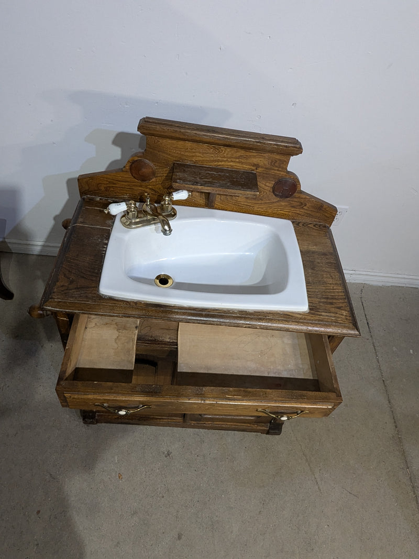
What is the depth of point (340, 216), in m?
1.42
